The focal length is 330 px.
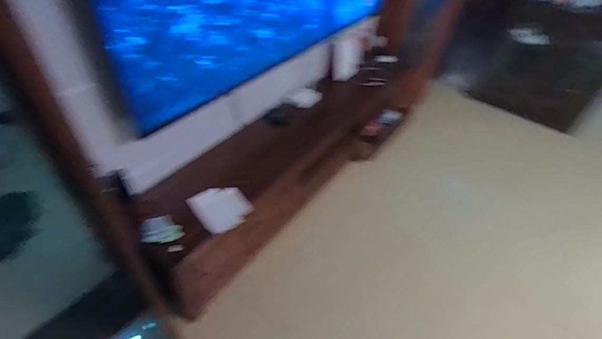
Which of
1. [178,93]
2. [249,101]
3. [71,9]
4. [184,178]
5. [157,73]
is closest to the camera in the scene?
[71,9]

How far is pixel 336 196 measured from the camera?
79.66 inches

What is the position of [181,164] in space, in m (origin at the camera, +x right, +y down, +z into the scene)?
(-0.557, -0.023, 1.565)

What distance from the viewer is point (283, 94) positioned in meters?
1.82

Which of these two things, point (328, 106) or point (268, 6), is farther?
point (328, 106)

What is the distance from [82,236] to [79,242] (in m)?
0.04

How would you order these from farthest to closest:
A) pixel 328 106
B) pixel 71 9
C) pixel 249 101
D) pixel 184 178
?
pixel 328 106 > pixel 249 101 > pixel 184 178 > pixel 71 9

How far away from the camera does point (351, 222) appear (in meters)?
1.78

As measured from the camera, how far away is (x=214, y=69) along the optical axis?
1.21 meters

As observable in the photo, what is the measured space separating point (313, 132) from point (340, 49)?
674 millimetres

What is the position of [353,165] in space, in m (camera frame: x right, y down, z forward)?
(0.350, -0.026, 2.238)

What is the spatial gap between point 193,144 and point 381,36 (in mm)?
1590

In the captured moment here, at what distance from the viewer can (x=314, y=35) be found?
1682mm

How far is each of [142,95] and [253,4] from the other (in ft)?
1.67

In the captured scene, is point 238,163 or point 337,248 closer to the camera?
point 238,163

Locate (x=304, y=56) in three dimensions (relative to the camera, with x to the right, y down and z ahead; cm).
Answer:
(2.1, -58.8, 174.4)

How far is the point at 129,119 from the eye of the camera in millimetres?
1223

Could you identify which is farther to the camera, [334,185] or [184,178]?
[334,185]

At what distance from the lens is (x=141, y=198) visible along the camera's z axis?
1356mm

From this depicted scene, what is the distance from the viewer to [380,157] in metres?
2.24

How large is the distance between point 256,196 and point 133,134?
0.55m

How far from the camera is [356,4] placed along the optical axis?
180.4cm

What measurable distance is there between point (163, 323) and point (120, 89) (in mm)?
1049
